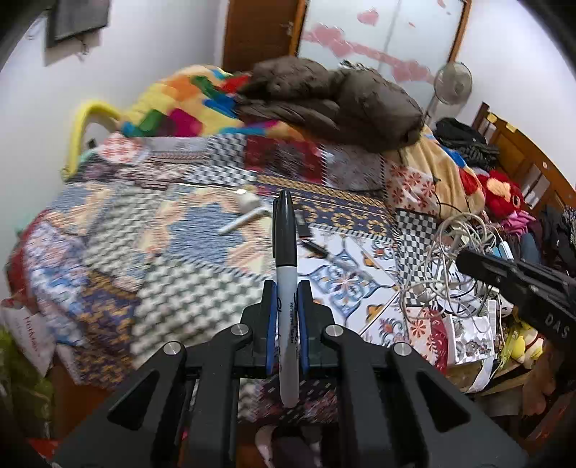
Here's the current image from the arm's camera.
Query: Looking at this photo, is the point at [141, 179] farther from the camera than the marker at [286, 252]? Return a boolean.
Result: true
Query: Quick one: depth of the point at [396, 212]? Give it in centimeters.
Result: Estimated at 47.1 centimeters.
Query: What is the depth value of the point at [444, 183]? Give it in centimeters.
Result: It's about 55.3 centimeters away.
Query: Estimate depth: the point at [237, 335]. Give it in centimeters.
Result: The depth is 7.5 centimeters.
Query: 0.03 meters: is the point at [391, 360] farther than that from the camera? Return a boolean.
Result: true
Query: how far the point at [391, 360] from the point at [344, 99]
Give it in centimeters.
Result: Just about 50.3 centimeters.
